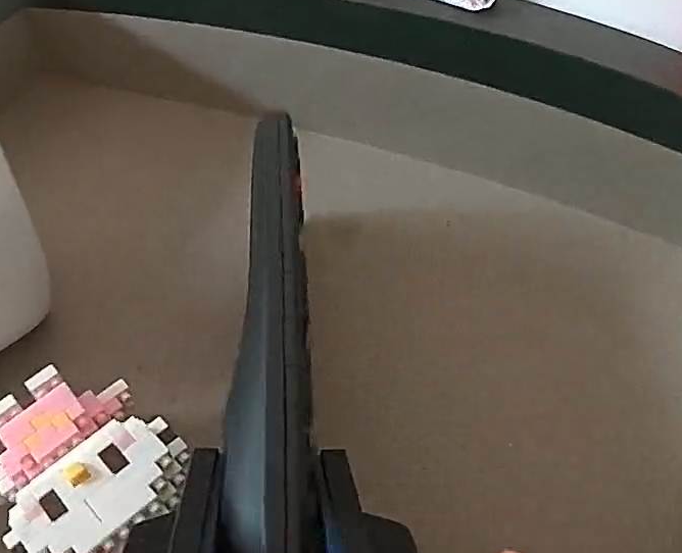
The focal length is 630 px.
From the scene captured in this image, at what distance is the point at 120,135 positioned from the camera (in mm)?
220

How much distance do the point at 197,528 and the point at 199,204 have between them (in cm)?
13.2

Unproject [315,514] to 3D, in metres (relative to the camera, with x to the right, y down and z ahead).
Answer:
(-0.003, 0.036, 0.091)

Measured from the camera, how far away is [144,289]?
0.582 ft

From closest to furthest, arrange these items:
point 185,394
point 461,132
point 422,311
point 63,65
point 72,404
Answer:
point 72,404, point 185,394, point 422,311, point 461,132, point 63,65

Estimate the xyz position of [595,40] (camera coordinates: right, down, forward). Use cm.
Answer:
(43.9, -40.0, 95.4)

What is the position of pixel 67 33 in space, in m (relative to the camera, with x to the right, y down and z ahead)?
(-0.105, -0.099, 0.220)

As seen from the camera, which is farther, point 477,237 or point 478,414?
point 477,237

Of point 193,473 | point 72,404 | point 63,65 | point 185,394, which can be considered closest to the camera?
point 193,473

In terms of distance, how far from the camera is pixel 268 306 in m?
0.109

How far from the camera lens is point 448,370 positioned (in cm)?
16.7

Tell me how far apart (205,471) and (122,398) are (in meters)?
0.048

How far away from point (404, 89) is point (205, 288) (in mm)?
91

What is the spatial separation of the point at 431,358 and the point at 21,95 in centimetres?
19.6

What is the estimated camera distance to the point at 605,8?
3.256ft

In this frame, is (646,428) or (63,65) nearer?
(646,428)

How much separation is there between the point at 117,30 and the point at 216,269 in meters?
0.107

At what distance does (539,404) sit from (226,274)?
0.097 metres

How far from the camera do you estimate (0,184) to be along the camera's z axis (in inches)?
5.45

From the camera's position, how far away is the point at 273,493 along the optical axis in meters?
0.086

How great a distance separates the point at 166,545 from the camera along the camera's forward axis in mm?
85

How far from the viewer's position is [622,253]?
0.653 feet

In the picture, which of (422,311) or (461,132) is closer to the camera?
(422,311)
